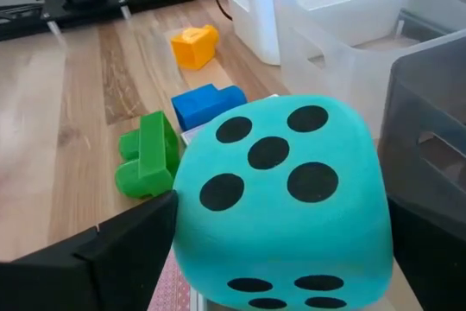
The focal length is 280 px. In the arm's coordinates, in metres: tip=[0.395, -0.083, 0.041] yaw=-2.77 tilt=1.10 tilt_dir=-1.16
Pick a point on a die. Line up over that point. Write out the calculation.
Die: at (281, 210)
Spot straight below the gripper: (281, 204)
Gap right in the image ≈ 0.000 m
Gap up in the image ≈ -0.009 m
Image right, in the arm's axes = (cos(yaw), sin(yaw)) = (cos(-2.77), sin(-2.77)) = (-0.932, -0.363)
Image up, in the arm's axes = (-sin(yaw), cos(yaw)) = (0.363, -0.932)
Move = gap right · image right + gap up · image up = 0.000 · (-0.932, -0.363) + (-0.009) · (0.363, -0.932) = (-0.003, 0.008) m
New position = tip + move = (0.395, -0.083) + (-0.003, 0.008) = (0.392, -0.075) m
Distance to move = √((-0.003)² + 0.008²) = 0.009 m
Lined up to begin with (within 0.02 m)? 0.009 < 0.02, so yes
